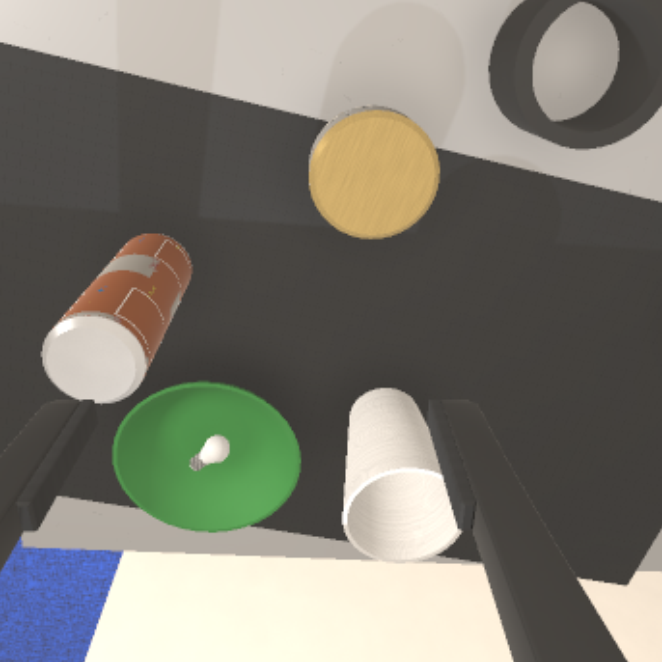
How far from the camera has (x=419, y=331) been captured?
0.44m

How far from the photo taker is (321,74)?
1.120ft

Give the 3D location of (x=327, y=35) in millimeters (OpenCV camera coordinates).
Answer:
(-2, -189, 330)

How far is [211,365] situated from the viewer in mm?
447

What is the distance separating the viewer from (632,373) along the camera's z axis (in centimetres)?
46.8

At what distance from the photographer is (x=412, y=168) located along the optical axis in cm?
34.1

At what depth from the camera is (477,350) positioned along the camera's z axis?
45.1 centimetres

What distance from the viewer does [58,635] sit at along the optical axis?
1914 mm

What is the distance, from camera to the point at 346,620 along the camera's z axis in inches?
35.19

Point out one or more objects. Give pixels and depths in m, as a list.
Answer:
- bowl [209, 489]: 0.496 m
- can [373, 172]: 0.341 m
- bulb [211, 452]: 0.459 m
- cup [396, 500]: 0.445 m

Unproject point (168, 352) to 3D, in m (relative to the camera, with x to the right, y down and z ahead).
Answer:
(-0.128, 0.015, 0.439)
